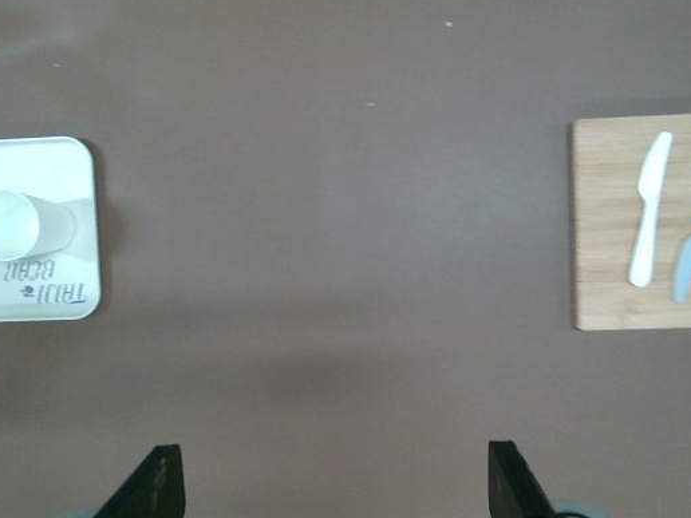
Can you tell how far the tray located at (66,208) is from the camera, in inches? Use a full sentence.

The z-distance from the camera to the tray located at (66,208) is 25.3 in.

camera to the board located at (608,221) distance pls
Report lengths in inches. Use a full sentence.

In this image, the depth of the board located at (608,221) is roughly 22.3 in.

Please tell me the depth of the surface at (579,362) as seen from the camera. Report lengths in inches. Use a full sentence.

The camera is separated from the surface at (579,362) by 23.2 in.

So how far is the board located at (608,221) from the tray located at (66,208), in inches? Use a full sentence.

Measured in 3D, the distance from the board located at (608,221) to the tray located at (66,208) is 25.2 in.

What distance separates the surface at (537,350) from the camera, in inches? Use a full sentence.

Along the camera's viewing axis, the surface at (537,350) is 23.4 in out.

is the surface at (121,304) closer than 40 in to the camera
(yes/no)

Yes

